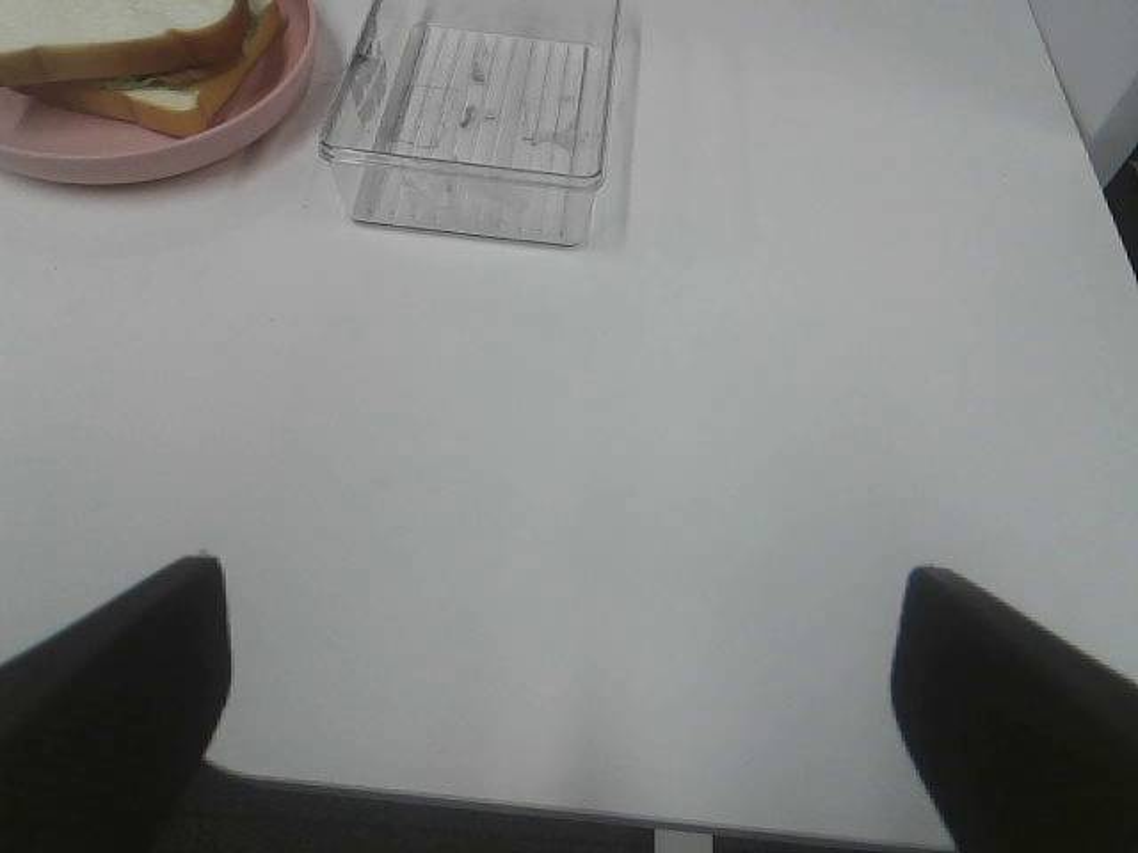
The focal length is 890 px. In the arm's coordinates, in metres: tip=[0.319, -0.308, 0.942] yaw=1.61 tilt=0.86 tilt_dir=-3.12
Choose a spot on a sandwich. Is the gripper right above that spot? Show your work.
Sandwich: at (160, 66)
Spot straight below the gripper: (541, 781)
Error right in the picture ≈ -0.190 m
Error up in the picture ≈ 0.329 m
Picture right, in the arm's axes = (cos(yaw), sin(yaw)) = (cos(1.61), sin(1.61)) = (-0.039, 0.999)
Picture up, in the arm's axes = (-sin(yaw), cos(yaw)) = (-0.999, -0.039)
Move = error right * picture right + error up * picture up = -0.190 * (-0.039, 0.999) + 0.329 * (-0.999, -0.039) = (-0.321, -0.203) m
New position = tip + move = (0.319, -0.308) + (-0.321, -0.203) = (-0.002, -0.511) m
Length of the move = sqrt((-0.321)^2 + (-0.203)^2) = 0.380 m
Lined up (within 0.02 m)? 0.380 >= 0.02, so no
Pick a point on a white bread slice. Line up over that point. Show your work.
White bread slice: at (54, 39)
Spot straight below the gripper: (541, 781)
Error right in the picture ≈ -0.235 m
Error up in the picture ≈ 0.327 m
Picture right, in the arm's axes = (cos(yaw), sin(yaw)) = (cos(1.61), sin(1.61)) = (-0.039, 0.999)
Picture up, in the arm's axes = (-sin(yaw), cos(yaw)) = (-0.999, -0.039)
Move = error right * picture right + error up * picture up = -0.235 * (-0.039, 0.999) + 0.327 * (-0.999, -0.039) = (-0.318, -0.248) m
New position = tip + move = (0.319, -0.308) + (-0.318, -0.248) = (0.001, -0.556) m
Length of the move = sqrt((-0.318)^2 + (-0.248)^2) = 0.403 m
Lined up before the move (within 0.02 m)? 0.403 >= 0.02, so no
